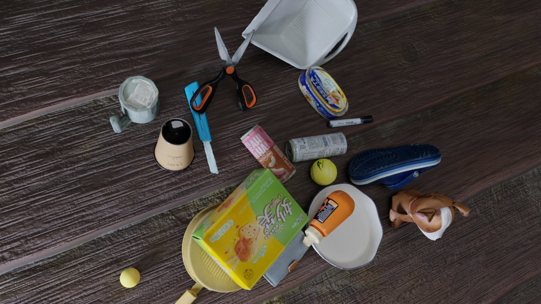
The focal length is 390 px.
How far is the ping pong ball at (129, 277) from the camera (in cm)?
82.0
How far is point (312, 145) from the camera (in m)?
0.93
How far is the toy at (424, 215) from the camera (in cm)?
94.0
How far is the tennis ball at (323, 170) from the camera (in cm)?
95.3
